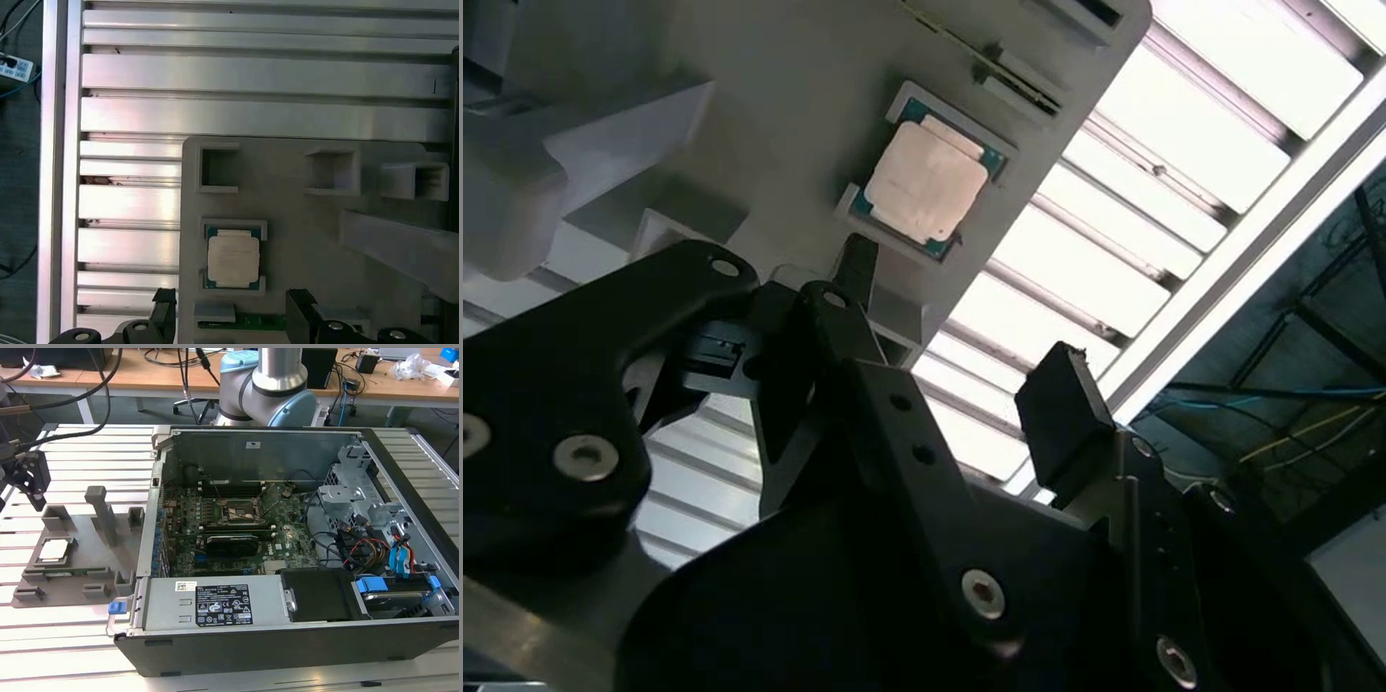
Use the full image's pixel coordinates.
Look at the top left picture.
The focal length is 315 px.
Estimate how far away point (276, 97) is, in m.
0.283
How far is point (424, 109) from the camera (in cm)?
28.1
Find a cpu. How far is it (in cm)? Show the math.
Pixel: (233, 258)
Opposite edges: (231, 288), (233, 230)
Size in pixels = √((233 − 231)² + (288 − 230)²) = 58 px
Real size ≈ 4.9 cm
Depth = focal length × real size / size in pixels = 315 × 4.9 / 58 = 26.6 cm
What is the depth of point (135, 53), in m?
0.285
